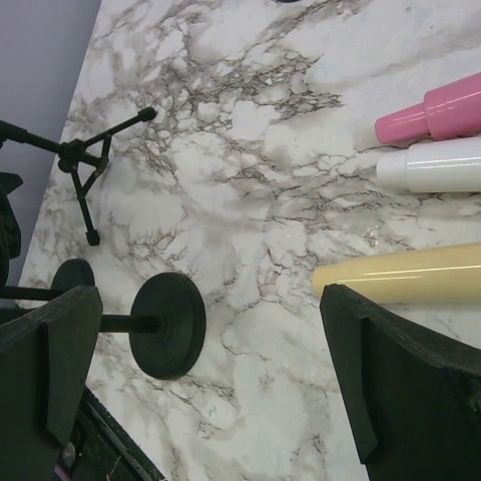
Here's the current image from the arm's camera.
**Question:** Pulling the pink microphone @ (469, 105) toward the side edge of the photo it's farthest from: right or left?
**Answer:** left

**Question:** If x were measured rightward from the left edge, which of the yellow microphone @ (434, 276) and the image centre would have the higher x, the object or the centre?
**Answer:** the object

